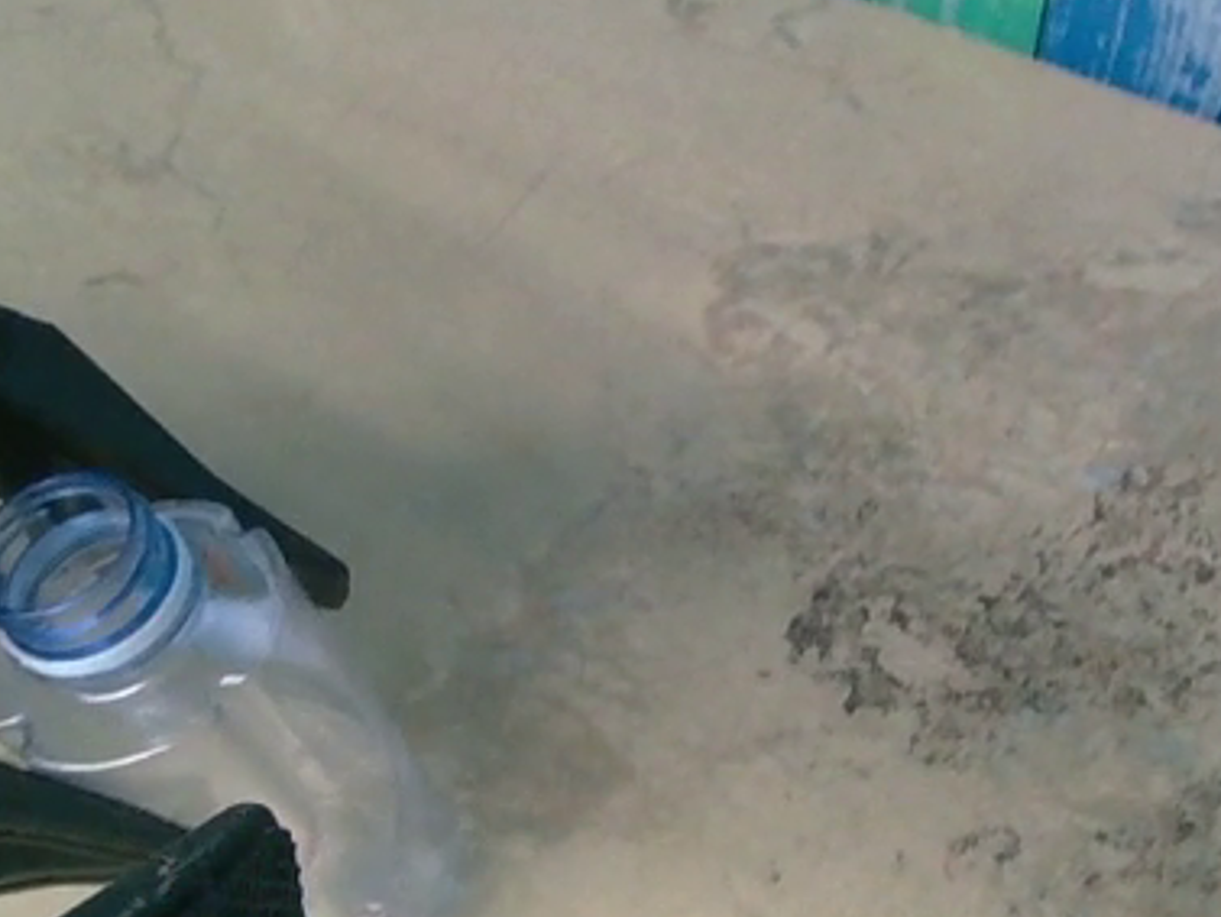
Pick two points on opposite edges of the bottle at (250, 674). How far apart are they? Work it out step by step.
Physical size ≈ 4.5 cm
Opposite edges: (153, 812), (305, 598)
Apparent size = √((305 − 153)² + (812 − 598)²) = 262 px
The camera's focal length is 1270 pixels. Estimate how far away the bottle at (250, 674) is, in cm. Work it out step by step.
Distance = focal length × physical size ÷ apparent size = 1270 × 4.5 ÷ 262 = 21.8 cm
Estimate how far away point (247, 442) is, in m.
0.469
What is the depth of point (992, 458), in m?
0.458
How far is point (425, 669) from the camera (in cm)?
41.0
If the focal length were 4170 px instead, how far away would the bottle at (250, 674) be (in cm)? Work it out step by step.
Distance = focal length × physical size ÷ apparent size = 4170 × 4.5 ÷ 262 = 71.6 cm
